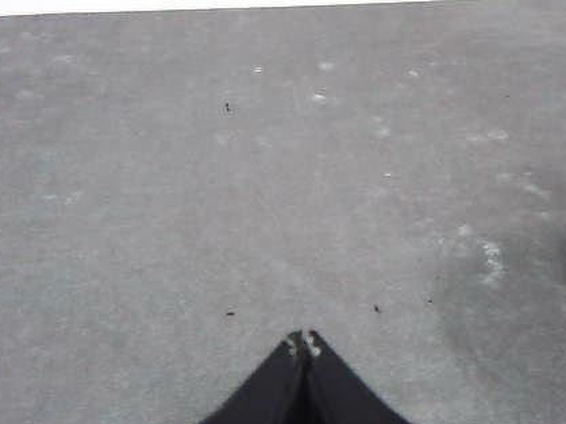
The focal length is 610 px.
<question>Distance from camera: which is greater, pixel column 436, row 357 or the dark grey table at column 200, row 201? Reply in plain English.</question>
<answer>The dark grey table at column 200, row 201.</answer>
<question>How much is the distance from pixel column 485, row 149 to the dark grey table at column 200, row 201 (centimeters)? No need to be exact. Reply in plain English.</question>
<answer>21 centimeters</answer>
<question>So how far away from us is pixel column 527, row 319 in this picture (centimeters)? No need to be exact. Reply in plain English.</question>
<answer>30 centimeters.</answer>
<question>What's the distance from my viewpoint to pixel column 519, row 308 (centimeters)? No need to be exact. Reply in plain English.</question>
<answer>Depth: 30 centimeters.</answer>
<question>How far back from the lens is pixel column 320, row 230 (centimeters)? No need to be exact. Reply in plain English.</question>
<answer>Depth: 36 centimeters.</answer>
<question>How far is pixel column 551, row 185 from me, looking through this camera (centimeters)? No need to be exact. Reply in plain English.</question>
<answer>The depth is 40 centimeters.</answer>
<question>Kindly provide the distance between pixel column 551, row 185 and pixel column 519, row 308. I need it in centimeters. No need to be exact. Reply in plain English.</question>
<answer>Best guess: 13 centimeters.</answer>
